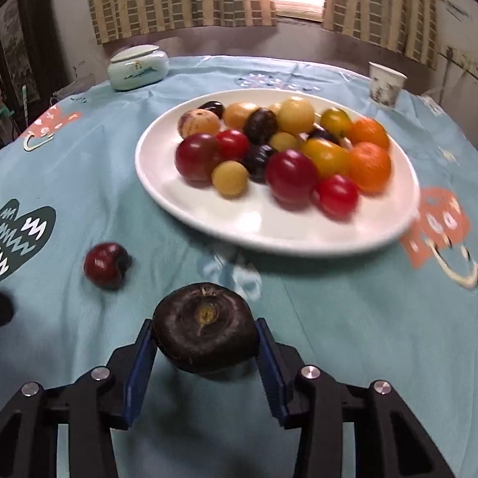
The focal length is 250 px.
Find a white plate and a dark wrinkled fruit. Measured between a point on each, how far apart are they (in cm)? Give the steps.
White plate: at (251, 220), depth ≈ 17.3 cm
Dark wrinkled fruit: at (204, 327), depth ≈ 10.3 cm
Gap across the image ≈ 6.5 cm
Depth gap = 17.3 - 10.3 = 7.0 cm
Straight-line distance = sqrt(gap across the image^2 + depth gap^2) = sqrt(6.5^2 + 7.0^2) = 9.6 cm
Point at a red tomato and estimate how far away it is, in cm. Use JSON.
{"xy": [335, 194], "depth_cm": 15.2}
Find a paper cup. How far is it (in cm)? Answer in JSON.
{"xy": [387, 99], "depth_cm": 28.8}
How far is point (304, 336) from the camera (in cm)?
13.1
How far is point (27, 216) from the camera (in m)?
0.22
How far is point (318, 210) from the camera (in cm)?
17.4
